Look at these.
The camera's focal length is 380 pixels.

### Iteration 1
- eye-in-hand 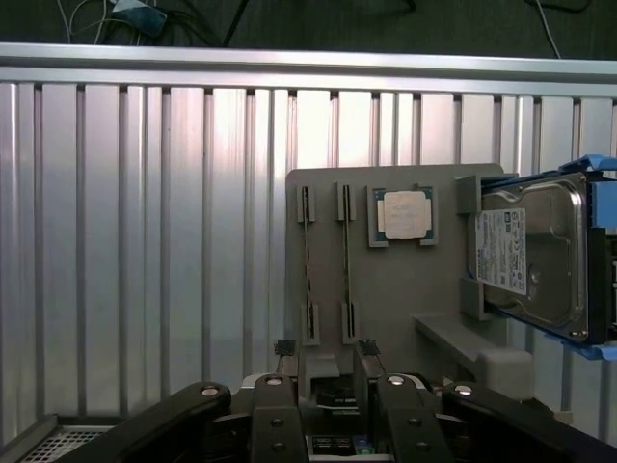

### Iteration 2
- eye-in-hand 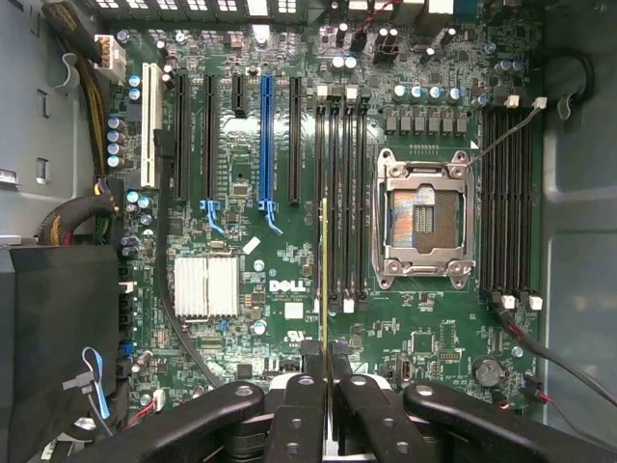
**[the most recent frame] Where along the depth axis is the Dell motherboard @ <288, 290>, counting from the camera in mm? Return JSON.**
{"answer_mm": 280}

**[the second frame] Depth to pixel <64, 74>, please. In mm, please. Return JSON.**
{"answer_mm": 233}

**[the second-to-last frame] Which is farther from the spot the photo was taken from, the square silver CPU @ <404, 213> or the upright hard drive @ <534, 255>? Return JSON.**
{"answer": "square silver CPU"}

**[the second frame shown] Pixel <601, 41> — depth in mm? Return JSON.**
{"answer_mm": 237}

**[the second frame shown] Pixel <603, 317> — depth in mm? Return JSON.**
{"answer_mm": 232}

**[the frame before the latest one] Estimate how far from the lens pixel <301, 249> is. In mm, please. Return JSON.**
{"answer_mm": 355}

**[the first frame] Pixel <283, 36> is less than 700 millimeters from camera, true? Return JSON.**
{"answer": false}

